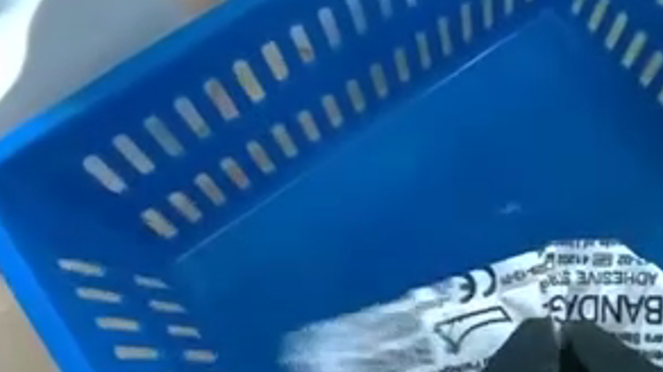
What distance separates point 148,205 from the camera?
17.7 centimetres

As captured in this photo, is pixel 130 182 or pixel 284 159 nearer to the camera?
pixel 130 182

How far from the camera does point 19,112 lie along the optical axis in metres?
0.151

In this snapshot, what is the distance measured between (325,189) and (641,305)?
10.0cm

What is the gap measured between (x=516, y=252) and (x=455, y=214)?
0.019 metres

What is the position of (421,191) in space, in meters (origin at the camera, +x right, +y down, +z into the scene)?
(0.023, 0.001, 0.190)

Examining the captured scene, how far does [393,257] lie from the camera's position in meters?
0.185

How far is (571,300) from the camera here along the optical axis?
111 mm

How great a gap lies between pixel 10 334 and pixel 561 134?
0.480 ft

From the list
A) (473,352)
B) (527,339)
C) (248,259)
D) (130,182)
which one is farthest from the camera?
(248,259)

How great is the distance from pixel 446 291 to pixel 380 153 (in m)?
0.078

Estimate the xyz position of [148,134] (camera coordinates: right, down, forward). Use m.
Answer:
(-0.036, -0.010, 0.161)

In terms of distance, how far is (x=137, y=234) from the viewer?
181 mm

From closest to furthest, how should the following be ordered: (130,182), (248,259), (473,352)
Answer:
(473,352)
(130,182)
(248,259)

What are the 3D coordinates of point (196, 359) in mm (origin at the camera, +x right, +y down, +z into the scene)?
(-29, 38, 169)

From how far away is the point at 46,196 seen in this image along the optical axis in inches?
6.16

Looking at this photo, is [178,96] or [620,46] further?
[620,46]

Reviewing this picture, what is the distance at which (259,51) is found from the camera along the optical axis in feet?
0.527

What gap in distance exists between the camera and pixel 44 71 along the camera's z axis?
14.7cm

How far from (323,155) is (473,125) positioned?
0.130 ft

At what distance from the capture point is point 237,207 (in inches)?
7.58

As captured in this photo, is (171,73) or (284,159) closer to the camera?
(171,73)
